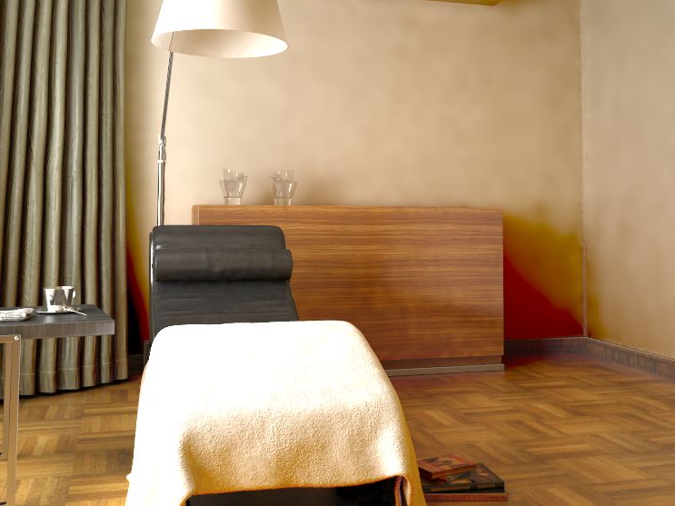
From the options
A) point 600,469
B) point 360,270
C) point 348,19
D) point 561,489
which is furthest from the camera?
point 348,19

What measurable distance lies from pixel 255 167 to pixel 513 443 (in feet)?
7.20

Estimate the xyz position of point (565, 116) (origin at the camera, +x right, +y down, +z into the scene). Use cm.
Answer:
(146, -87, 503)

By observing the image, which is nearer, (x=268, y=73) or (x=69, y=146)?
(x=69, y=146)

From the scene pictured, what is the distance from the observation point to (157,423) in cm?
205

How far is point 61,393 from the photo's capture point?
3.91m

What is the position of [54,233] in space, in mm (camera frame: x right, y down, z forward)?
(-1323, -97, 3806)

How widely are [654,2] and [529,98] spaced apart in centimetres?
95

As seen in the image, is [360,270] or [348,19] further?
[348,19]

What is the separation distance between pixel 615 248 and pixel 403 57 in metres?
1.70

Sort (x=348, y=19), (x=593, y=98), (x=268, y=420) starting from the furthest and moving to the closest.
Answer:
1. (x=593, y=98)
2. (x=348, y=19)
3. (x=268, y=420)

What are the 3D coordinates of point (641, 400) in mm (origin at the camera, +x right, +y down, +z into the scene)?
(1412, 677, 3787)

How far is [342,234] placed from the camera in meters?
4.23

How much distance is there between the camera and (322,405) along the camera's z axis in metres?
2.09

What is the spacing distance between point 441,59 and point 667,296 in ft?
6.15

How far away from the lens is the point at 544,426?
10.9 ft

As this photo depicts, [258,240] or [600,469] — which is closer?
[600,469]

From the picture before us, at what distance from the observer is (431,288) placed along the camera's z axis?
436 centimetres

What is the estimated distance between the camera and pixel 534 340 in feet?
16.5

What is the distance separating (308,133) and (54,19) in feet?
4.96

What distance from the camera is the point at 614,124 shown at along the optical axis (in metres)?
4.73

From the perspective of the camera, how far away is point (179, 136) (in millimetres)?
4419

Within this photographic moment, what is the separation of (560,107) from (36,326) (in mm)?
3656
